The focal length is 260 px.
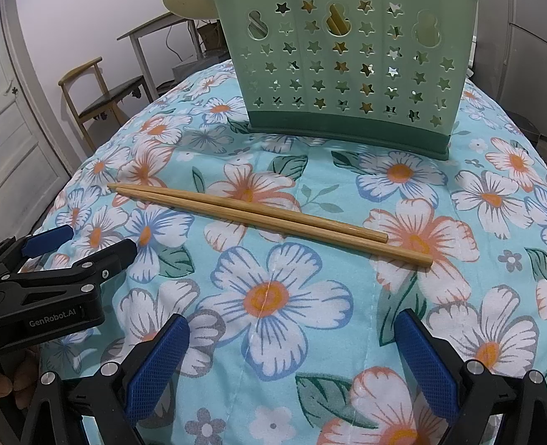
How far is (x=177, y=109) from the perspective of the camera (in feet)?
0.910

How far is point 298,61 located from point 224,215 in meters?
0.127

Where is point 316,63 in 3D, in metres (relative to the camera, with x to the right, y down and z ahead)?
(0.029, -0.118, 0.160)

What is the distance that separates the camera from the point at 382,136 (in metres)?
0.185

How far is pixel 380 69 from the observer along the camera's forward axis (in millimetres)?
144

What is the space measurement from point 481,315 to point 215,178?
6.93 inches

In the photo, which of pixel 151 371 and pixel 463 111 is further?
pixel 463 111

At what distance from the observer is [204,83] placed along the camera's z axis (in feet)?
1.046

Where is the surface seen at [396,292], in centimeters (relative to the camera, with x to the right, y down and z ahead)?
(5.7, 3.2, 10.6)

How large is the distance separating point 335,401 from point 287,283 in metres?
0.058

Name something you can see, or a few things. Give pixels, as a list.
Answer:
- tablecloth [521, 228]

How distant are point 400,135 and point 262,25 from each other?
0.136m

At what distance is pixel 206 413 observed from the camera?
0.082 metres

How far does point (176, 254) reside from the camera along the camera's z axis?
5.48 inches

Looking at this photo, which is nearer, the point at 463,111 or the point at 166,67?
the point at 463,111

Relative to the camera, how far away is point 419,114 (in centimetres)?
15.7

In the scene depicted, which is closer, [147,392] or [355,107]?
[147,392]

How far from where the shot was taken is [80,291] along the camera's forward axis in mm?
87
